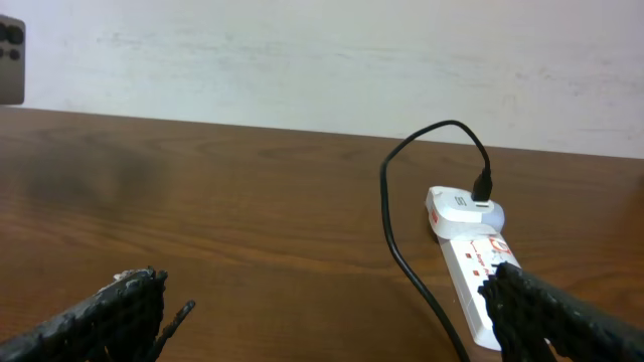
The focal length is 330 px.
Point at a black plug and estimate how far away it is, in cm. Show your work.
Pixel: (481, 191)
Edges: (478, 201), (488, 169)
Apparent size = √((488 − 478)² + (201 − 169)²) = 34 px
Real size ≈ 3.5 cm
Depth = focal length × real size / apparent size = 330 × 3.5 / 34 = 34.0 cm
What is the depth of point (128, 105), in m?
0.613
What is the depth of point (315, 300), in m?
0.292
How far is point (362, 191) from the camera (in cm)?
44.5
